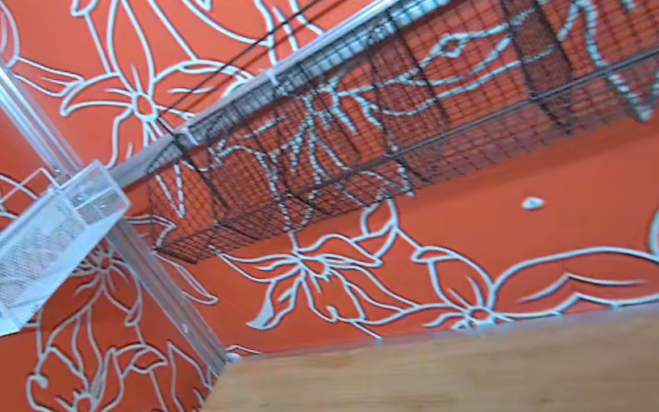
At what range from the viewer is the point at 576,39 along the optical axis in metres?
0.537

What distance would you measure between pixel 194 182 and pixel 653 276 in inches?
22.17

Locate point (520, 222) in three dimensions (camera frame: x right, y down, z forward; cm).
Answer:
(20.6, 1.7, 66.8)

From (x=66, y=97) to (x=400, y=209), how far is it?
52.8 centimetres

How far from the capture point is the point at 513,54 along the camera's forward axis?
21.94 inches

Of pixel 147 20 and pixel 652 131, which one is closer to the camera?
pixel 652 131

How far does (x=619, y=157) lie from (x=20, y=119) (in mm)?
820

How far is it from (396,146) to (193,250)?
31.3 centimetres

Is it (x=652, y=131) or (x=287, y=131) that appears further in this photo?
(x=287, y=131)

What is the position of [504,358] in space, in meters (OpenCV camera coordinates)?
(0.194, 0.166, 0.683)

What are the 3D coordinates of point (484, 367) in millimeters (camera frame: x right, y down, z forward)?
(174, 179, 690)

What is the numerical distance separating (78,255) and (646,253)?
2.245 feet

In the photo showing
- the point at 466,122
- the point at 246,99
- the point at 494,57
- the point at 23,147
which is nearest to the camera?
the point at 494,57

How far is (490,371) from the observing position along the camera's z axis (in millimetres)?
678

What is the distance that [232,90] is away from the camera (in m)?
0.680

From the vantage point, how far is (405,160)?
2.166 feet

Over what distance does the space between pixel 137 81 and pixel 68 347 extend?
0.415 meters

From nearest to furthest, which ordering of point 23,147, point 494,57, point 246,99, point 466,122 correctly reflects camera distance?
1. point 494,57
2. point 466,122
3. point 246,99
4. point 23,147

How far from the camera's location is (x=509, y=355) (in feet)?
2.240

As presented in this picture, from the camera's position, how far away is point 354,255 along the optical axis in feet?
2.575

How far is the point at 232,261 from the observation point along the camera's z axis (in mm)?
882

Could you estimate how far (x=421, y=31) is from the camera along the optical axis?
570 mm

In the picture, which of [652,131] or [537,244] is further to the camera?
[537,244]
